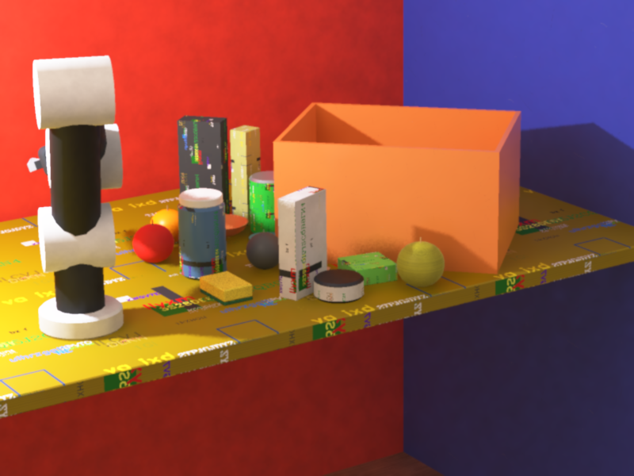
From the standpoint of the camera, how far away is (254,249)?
3205 millimetres

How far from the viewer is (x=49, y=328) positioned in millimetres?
2924

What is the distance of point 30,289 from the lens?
3151 mm

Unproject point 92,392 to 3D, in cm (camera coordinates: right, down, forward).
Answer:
(-34.1, 23.4, 277.2)

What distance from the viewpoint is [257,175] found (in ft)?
11.209

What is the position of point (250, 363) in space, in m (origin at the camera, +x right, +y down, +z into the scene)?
(-0.145, 0.272, 3.960)

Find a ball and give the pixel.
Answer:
(263, 251)

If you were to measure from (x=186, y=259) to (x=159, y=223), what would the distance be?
7.87 inches

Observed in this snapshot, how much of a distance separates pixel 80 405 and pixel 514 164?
3.444 ft

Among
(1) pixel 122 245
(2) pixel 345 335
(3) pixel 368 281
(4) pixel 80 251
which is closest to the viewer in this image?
(4) pixel 80 251

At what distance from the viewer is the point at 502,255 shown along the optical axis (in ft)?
10.698

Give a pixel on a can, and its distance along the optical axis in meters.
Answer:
[338,285], 3.051 meters

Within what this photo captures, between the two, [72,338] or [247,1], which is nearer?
[72,338]

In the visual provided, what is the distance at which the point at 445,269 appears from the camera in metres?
3.217

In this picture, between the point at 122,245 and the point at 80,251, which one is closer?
the point at 80,251

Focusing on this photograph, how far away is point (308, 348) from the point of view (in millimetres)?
4039

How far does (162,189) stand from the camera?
372.9 cm

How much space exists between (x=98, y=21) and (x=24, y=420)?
816 millimetres

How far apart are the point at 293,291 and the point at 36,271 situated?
49.0 cm
